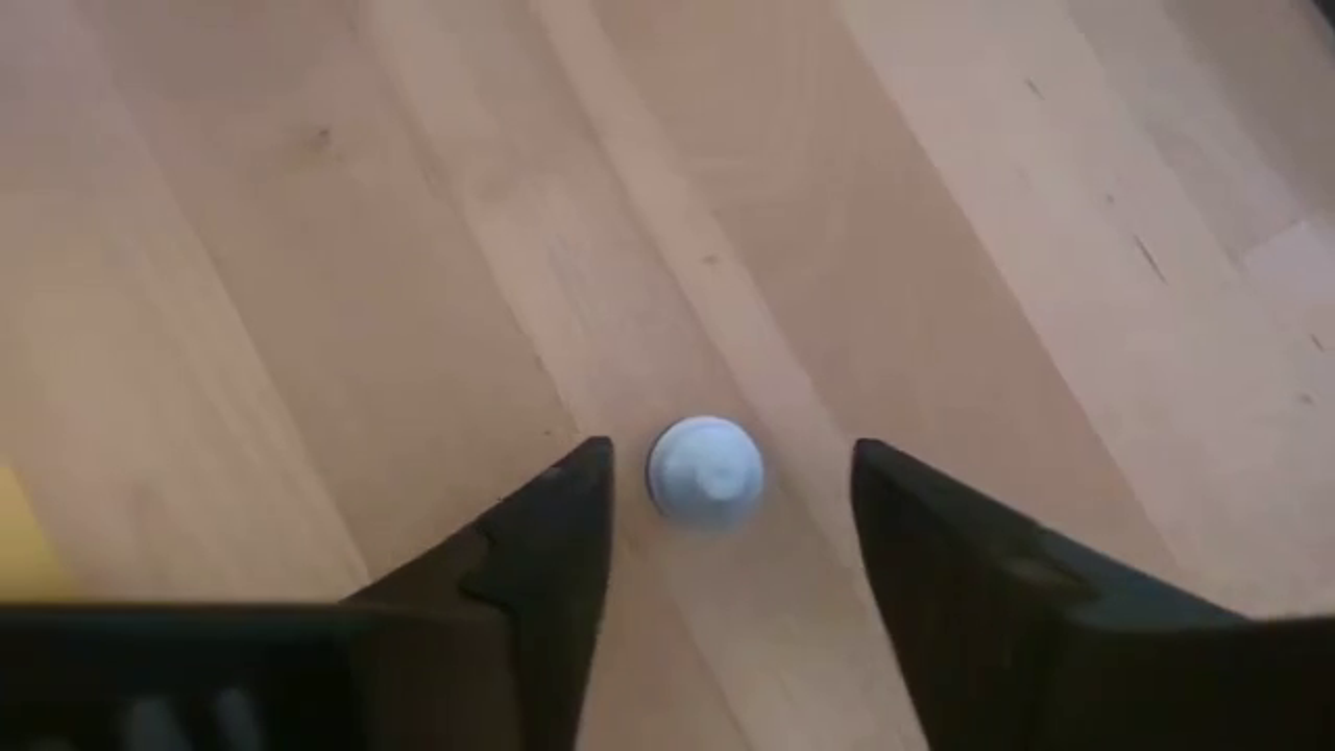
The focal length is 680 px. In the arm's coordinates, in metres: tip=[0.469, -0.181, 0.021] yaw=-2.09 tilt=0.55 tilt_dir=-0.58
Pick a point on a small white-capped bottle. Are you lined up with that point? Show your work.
Small white-capped bottle: at (704, 470)
Where the gripper would land: (721, 492)
Error right in the image ~ -0.002 m
Error up in the image ~ 0.004 m
Image right, in the arm's axes = (cos(yaw), sin(yaw)) = (cos(-2.09), sin(-2.09)) = (-0.496, -0.868)
Image up, in the arm's axes = (-sin(yaw), cos(yaw)) = (0.868, -0.496)
Move = error right * image right + error up * image up = -0.002 * (-0.496, -0.868) + 0.004 * (0.868, -0.496) = (0.004, 0.000) m
Target = tip + move = (0.469, -0.181) + (0.004, 0.000) = (0.473, -0.181) m
Distance to move = sqrt(0.004**2 + 0.000**2) = 0.004 m
Lined up (within 0.02 m)? 0.004 < 0.02, so yes
